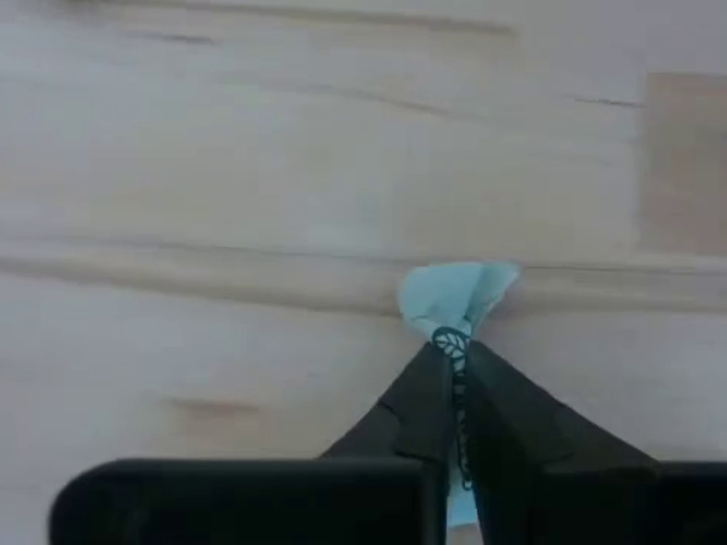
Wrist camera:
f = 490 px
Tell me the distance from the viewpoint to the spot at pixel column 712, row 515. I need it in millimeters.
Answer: 34 millimeters.
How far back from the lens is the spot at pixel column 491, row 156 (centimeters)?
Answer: 11.4 centimeters.
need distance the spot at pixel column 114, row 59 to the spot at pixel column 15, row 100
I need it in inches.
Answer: 1.0 inches.
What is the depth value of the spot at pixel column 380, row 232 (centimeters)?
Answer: 11.6 centimeters.
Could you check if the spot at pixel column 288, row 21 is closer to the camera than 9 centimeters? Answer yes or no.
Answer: No.
